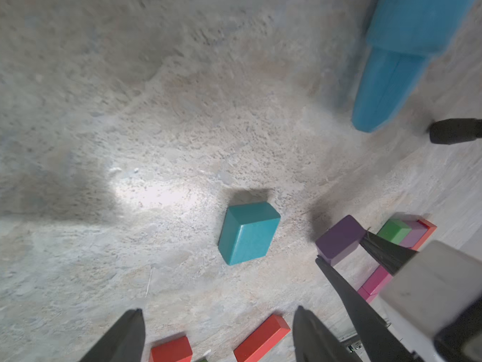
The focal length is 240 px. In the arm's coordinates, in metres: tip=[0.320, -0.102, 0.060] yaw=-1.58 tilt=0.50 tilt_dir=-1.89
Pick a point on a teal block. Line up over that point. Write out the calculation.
Teal block: pixel (247, 232)
Where the gripper would land: (179, 235)
Offset right in the image ~ 0.033 m
Offset up in the image ~ -0.001 m
Image right, in the arm's axes = (cos(yaw), sin(yaw)) = (cos(-1.58), sin(-1.58)) = (-0.009, -1.000)
Image up, in the arm's axes = (-sin(yaw), cos(yaw)) = (1.000, -0.009)
Move = offset right * image right + offset up * image up = 0.033 * (-0.009, -1.000) + (-0.001) * (1.000, -0.009) = (-0.001, -0.033) m
Goal = tip + move = (0.320, -0.102) + (-0.001, -0.033) = (0.319, -0.135) m
Distance to move = sqrt((-0.001)**2 + (-0.033)**2) = 0.033 m
Lined up before moving (within 0.02 m)? 0.033 >= 0.02, so no
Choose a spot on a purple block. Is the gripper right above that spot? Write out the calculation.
Purple block: pixel (341, 238)
Where the gripper would land: (179, 235)
Offset right in the image ~ 0.116 m
Offset up in the image ~ -0.042 m
Image right, in the arm's axes = (cos(yaw), sin(yaw)) = (cos(-1.58), sin(-1.58)) = (-0.009, -1.000)
Image up, in the arm's axes = (-sin(yaw), cos(yaw)) = (1.000, -0.009)
Move = offset right * image right + offset up * image up = 0.116 * (-0.009, -1.000) + (-0.042) * (1.000, -0.009) = (-0.043, -0.116) m
Goal = tip + move = (0.320, -0.102) + (-0.043, -0.116) = (0.277, -0.218) m
Distance to move = sqrt((-0.043)**2 + (-0.116)**2) = 0.124 m
Lined up (within 0.02 m)? 0.124 >= 0.02, so no
